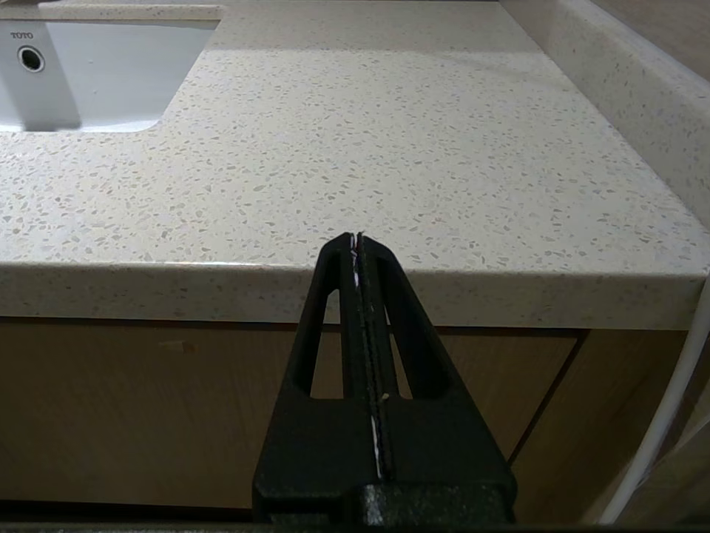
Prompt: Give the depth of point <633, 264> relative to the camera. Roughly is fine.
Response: It's 22 cm away.

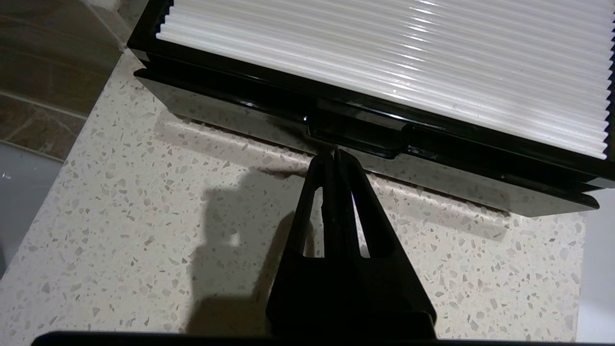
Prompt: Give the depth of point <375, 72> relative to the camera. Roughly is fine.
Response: It's 14 cm away.

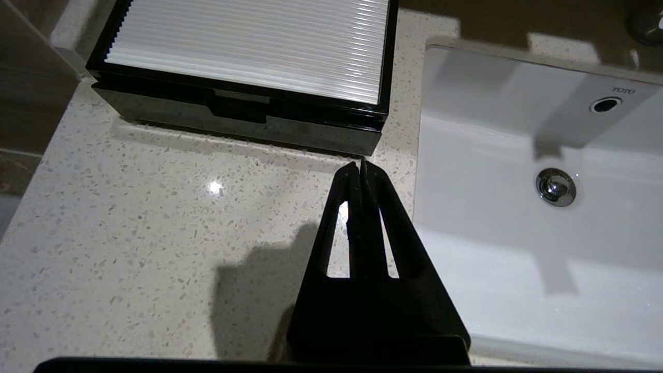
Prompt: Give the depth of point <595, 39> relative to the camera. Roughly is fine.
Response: It's 38 cm away.

